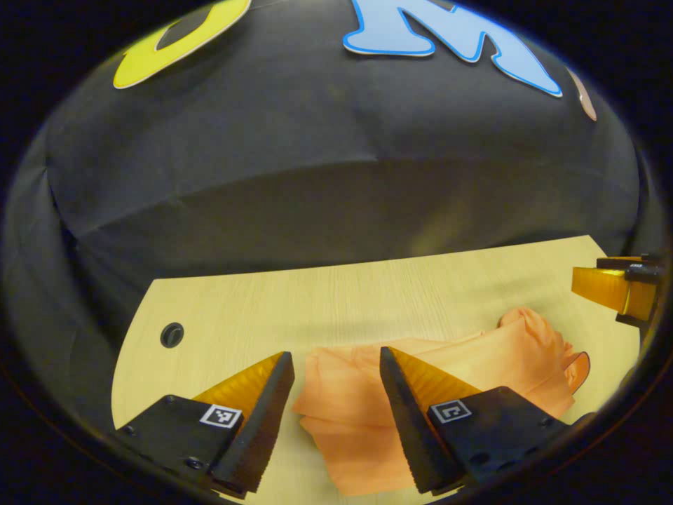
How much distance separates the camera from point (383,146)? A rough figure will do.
I'd say 325 mm.
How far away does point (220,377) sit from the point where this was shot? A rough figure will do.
Somewhere near 293 mm.
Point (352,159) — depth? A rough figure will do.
Depth: 348 mm.
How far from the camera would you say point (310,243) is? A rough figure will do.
Approximately 439 mm.
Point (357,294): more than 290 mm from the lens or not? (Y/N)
Y.
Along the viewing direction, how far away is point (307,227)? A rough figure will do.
About 417 mm.
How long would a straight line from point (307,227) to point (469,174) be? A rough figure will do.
It comes to 327 mm.
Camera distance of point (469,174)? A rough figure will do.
334 mm or so.
